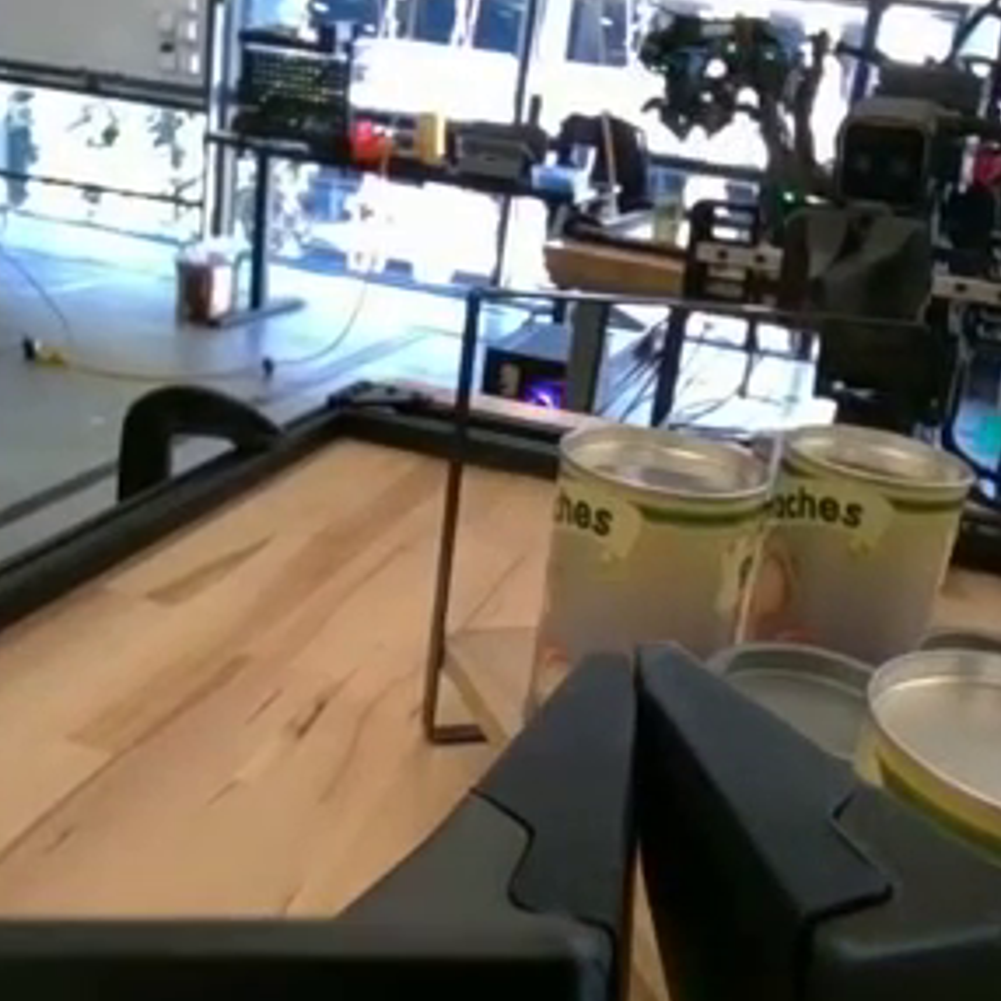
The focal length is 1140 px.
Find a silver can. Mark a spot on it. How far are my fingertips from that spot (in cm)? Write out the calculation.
Where the fingertips would meet: pixel (627, 696), depth ≈ 11.0 cm
Silver can: pixel (663, 491), depth ≈ 33.2 cm
Forward = object depth − fingertip depth = 33.2 − 11.0 = 22.2 cm
Right of the fingertips ≈ 3.1 cm
Down from the fingertips ≈ -2.1 cm
Straight-line distance = √(forward² + right² + down²) = √(22.2² + 3.1² + (-2.1)²) = 22.5 cm
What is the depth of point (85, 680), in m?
0.459
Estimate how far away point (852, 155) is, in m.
0.573
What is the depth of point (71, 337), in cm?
423.6
